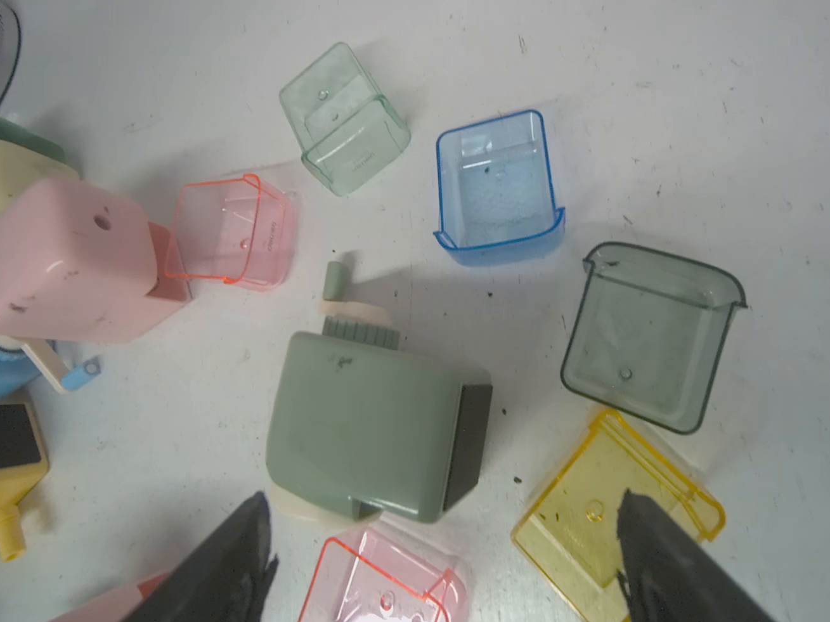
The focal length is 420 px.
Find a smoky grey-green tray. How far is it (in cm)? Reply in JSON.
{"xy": [647, 333], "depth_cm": 17.8}
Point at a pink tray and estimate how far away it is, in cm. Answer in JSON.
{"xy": [381, 588], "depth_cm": 19.1}
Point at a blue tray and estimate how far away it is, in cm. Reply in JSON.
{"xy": [498, 190], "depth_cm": 21.1}
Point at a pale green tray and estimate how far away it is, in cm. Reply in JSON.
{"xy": [344, 120], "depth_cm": 21.3}
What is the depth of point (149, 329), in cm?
25.8
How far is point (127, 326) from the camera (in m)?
0.24
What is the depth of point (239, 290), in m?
0.25
